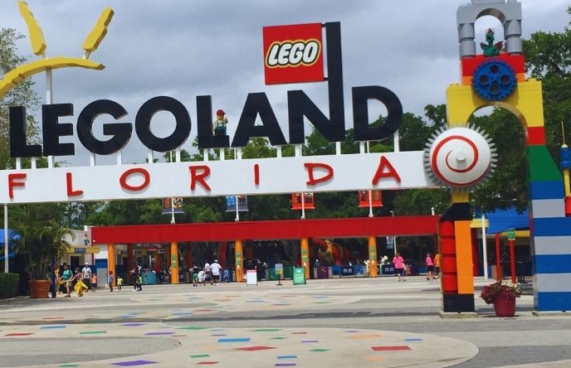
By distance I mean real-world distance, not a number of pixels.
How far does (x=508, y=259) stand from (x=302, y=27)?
37.9 metres

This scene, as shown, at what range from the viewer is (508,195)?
3722cm

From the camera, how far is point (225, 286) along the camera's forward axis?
56.6 meters

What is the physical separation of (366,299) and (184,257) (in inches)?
1623

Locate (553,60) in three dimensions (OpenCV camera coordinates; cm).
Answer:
(1092, -508, 3908)

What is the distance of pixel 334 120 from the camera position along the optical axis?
969 inches

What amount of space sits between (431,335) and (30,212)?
43.0 metres

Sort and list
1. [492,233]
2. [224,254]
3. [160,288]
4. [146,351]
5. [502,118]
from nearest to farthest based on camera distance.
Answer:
[146,351] < [502,118] < [492,233] < [160,288] < [224,254]

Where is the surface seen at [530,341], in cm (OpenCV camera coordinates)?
(432, 280, 1692)

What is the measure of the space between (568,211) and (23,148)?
1447 centimetres

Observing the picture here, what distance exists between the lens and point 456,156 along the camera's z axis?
22.3 meters

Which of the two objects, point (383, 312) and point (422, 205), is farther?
point (422, 205)

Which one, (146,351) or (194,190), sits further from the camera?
(194,190)

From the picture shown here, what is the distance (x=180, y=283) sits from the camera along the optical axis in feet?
225

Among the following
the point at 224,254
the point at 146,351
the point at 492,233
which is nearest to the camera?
the point at 146,351

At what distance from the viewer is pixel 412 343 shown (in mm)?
17058

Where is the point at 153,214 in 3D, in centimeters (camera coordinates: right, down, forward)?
(-1114, 257, 7780)

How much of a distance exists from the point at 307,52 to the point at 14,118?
8.15 metres

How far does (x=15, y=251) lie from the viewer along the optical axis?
169 feet

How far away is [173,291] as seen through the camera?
51903mm

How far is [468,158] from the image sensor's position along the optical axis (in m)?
22.2

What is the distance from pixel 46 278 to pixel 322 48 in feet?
108

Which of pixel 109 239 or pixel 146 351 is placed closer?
pixel 146 351
